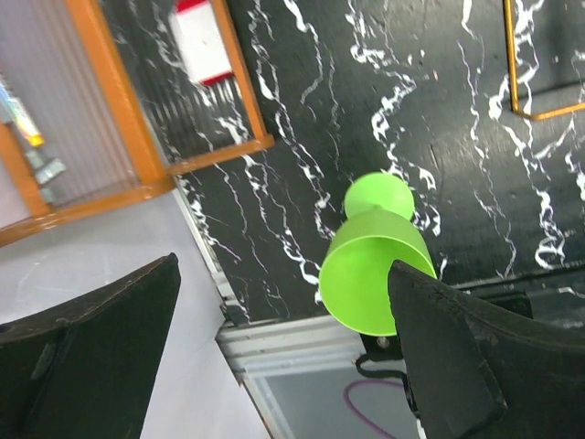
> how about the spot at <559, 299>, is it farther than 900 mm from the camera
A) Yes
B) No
B) No
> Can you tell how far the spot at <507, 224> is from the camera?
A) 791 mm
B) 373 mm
B) 373 mm
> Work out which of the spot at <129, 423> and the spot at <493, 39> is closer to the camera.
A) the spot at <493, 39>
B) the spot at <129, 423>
B) the spot at <129, 423>
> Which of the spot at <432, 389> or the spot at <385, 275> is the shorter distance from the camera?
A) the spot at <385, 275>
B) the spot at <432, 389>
B) the spot at <432, 389>
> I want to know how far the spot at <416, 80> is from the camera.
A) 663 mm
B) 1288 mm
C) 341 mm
C) 341 mm
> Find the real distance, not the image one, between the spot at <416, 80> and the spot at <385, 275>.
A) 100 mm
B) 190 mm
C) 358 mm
B) 190 mm
